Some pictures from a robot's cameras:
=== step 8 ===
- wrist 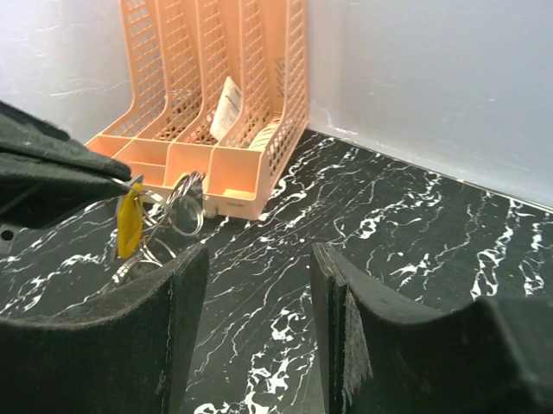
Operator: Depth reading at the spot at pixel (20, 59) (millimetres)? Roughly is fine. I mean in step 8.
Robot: 587 millimetres.
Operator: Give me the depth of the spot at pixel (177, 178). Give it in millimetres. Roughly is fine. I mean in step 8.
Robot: 576 millimetres.
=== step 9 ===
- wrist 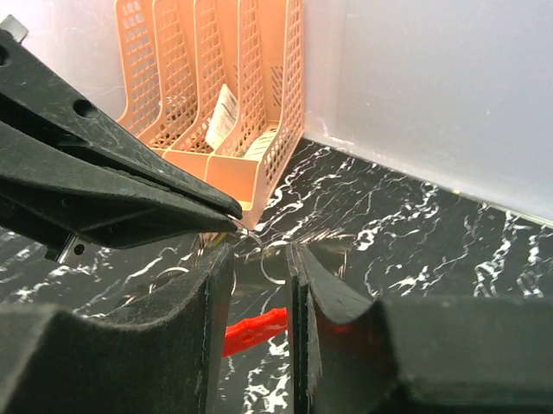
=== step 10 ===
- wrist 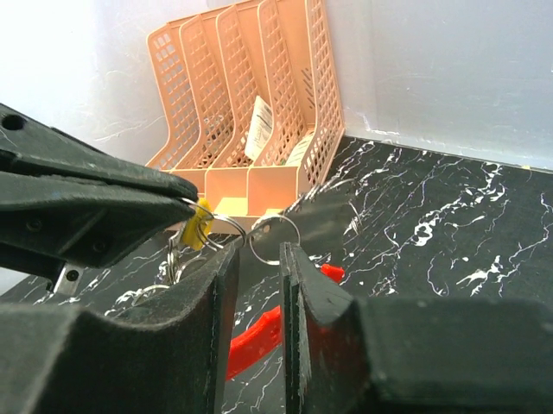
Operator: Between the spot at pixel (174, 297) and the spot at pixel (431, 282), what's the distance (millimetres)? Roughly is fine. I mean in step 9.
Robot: 418 millimetres.
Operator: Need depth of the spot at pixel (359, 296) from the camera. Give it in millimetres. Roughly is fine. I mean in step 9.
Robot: 85 millimetres.
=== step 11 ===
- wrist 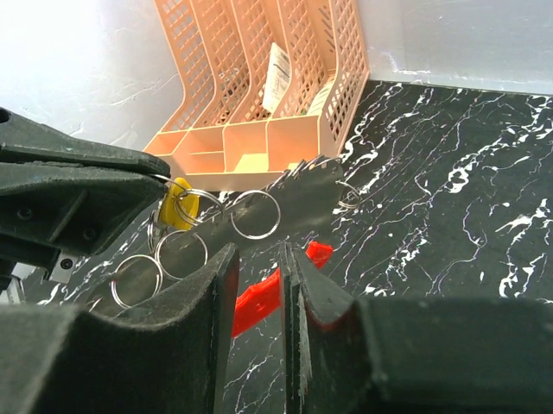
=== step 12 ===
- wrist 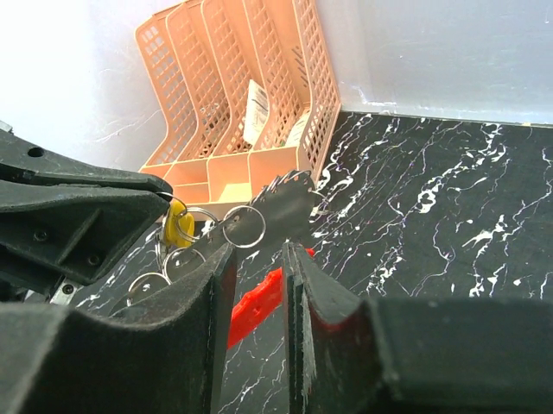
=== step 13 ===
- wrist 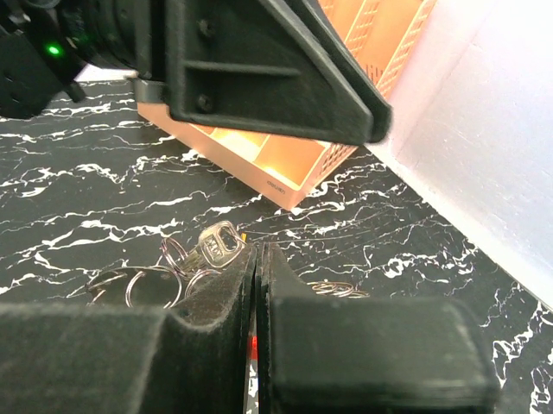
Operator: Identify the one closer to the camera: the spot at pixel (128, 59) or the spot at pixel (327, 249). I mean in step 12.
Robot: The spot at pixel (327, 249).
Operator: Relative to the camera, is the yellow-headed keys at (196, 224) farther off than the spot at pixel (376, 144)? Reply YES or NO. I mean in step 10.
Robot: NO.
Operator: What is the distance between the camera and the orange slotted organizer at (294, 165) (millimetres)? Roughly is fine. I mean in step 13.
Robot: 527 millimetres.
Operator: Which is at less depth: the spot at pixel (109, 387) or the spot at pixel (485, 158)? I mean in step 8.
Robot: The spot at pixel (109, 387).
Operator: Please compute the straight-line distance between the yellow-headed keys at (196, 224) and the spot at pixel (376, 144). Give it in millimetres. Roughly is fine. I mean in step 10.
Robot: 554 millimetres.
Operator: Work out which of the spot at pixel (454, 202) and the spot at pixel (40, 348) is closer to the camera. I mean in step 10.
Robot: The spot at pixel (40, 348).
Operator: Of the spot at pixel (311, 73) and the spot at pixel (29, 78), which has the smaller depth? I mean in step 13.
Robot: The spot at pixel (311, 73).
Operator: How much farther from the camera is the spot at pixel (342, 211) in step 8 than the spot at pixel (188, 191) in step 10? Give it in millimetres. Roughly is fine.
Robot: 396 millimetres.
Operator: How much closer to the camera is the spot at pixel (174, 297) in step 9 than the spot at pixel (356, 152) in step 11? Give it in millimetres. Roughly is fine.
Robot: 434 millimetres.
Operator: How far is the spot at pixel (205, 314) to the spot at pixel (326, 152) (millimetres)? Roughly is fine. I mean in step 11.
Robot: 424 millimetres.
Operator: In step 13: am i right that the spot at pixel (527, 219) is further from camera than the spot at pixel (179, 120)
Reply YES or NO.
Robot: YES.
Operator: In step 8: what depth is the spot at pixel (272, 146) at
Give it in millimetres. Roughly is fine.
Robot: 559 millimetres.
